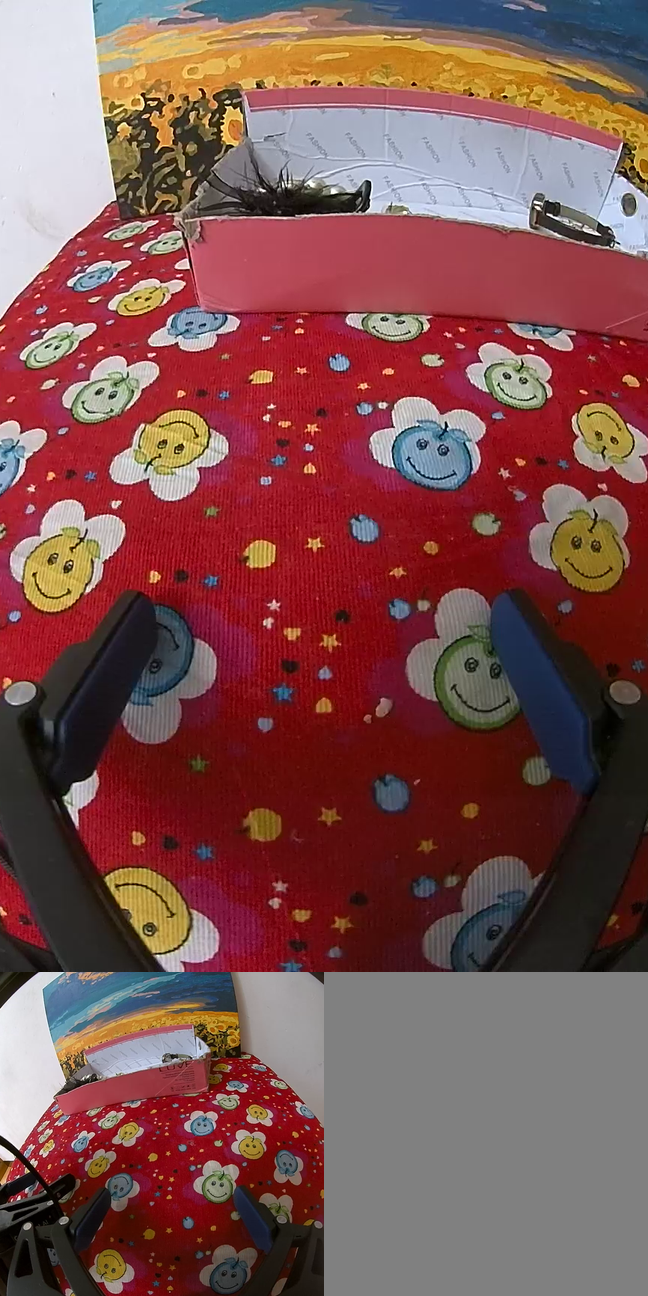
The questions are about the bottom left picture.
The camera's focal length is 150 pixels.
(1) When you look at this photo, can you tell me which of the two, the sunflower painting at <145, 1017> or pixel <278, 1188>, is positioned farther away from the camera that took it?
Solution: The sunflower painting at <145, 1017>
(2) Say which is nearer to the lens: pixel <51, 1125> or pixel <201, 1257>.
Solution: Pixel <201, 1257>
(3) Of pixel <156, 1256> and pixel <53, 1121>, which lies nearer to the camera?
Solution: Pixel <156, 1256>
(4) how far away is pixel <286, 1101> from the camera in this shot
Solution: About 16.1 cm
